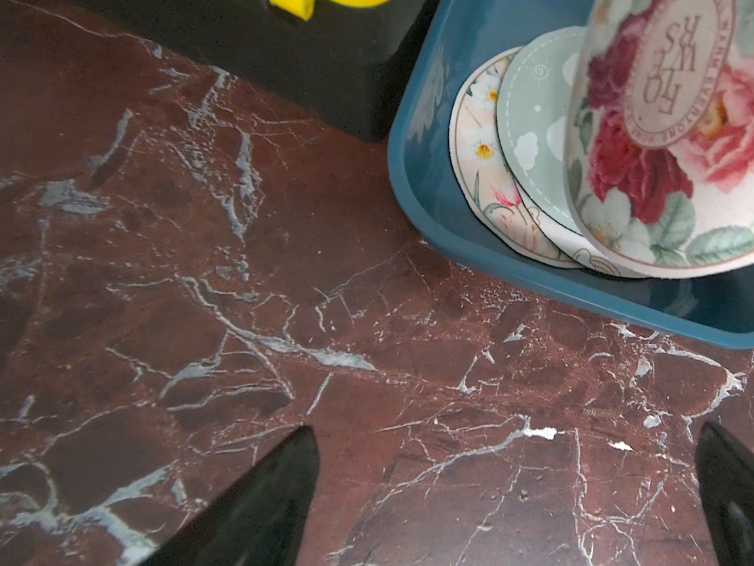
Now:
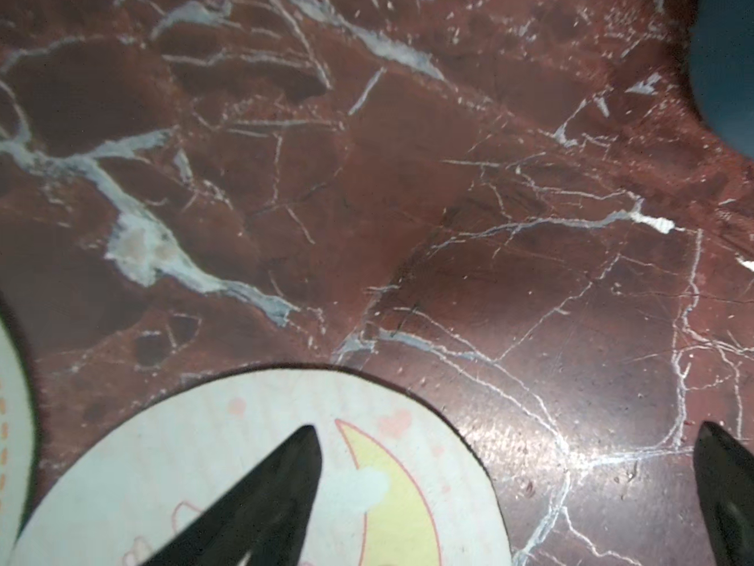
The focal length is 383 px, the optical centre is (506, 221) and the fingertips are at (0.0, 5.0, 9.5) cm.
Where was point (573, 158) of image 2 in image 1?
[475, 400]
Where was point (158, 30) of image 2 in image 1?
[165, 390]
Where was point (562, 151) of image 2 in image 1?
[466, 397]
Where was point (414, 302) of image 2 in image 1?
[366, 556]
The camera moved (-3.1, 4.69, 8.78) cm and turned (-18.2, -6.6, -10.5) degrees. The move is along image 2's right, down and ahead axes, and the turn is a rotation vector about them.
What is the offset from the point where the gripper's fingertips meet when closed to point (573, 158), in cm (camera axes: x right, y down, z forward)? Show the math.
In image 1: (475, 400)
Lens distortion: small, but non-square pixels can throw off triangulation
Depth ≈ 16.3 cm
Right of the camera ≈ 2.9 cm
Down from the camera ≈ -2.5 cm
From the fingertips = (right, down, depth) - fingertips = (2.9, -2.5, 16.3) - (0.0, 5.0, 9.5) = (2.9, -7.5, 6.8) cm
Would the fingertips close on that exact spot? no
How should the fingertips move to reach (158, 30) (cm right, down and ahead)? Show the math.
In image 1: (165, 390)
Lens distortion: small, but non-square pixels can throw off triangulation
Depth ≈ 13.7 cm
Right of the camera ≈ -12.5 cm
Down from the camera ≈ -6.4 cm
From the fingertips = (right, down, depth) - fingertips = (-12.5, -6.4, 13.7) - (0.0, 5.0, 9.5) = (-12.5, -11.4, 4.2) cm
Would the fingertips close on that exact spot? no
